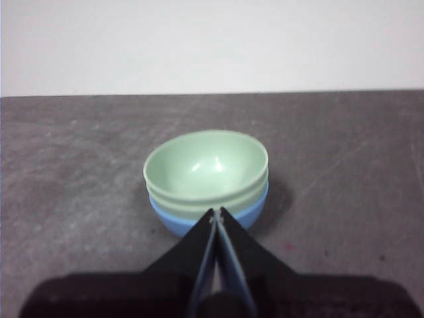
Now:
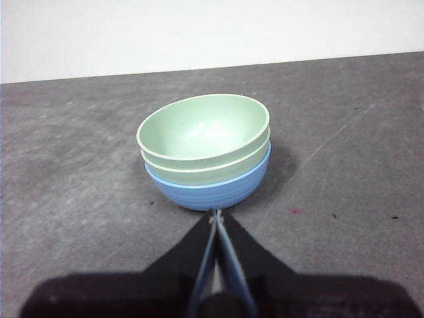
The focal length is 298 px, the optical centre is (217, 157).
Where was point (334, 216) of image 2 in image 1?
[326, 253]
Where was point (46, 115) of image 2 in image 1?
[51, 134]
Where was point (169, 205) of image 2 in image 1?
[170, 235]
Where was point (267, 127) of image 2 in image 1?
[266, 169]
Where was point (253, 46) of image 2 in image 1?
[254, 76]
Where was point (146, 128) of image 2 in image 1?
[152, 165]
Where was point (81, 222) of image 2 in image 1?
[85, 248]
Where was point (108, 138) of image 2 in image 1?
[112, 162]
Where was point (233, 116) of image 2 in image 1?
[234, 152]
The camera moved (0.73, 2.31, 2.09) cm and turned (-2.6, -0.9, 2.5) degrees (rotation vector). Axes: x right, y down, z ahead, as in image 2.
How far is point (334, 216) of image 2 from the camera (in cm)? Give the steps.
In image 1: (326, 253)
Lens distortion: small
With the camera's turn undone = (326, 253) rotated by (2.6, 0.9, -2.5) degrees = (334, 234)
Shift in y = 234 - 216 = 18 px
Pixels from centre = 234 - 157 = 77 px
Depth = (focal length * move down - pixels from centre * move ahead) / shift = (298 * 2.31 - 77 * 2.09) / 18 = (688.38 - 160.93) / 18 = 527.45 / 18 = 29.3 cm
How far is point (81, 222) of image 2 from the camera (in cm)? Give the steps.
In image 1: (85, 248)
Lens distortion: small
With the camera's turn undone = (85, 248) rotated by (2.6, 0.9, -2.5) degrees = (96, 238)
Shift in y = 238 - 222 = 16 px
Pixels from centre = 238 - 157 = 81 px
Depth = (focal length * move down - pixels from centre * move ahead) / shift = (298 * 2.31 - 81 * 2.09) / 16 = (688.38 - 169.29) / 16 = 519.09 / 16 = 32.4 cm
